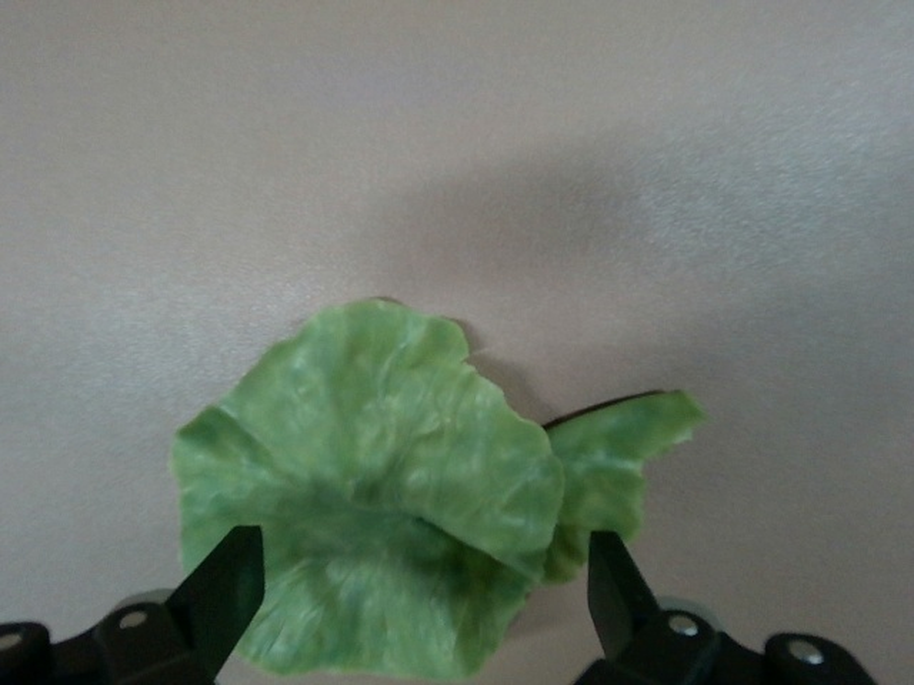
Getting the fingertips onto the lettuce located at (387,500) requires moving 11 millimeters to the left, 20 millimeters up and 6 millimeters back.
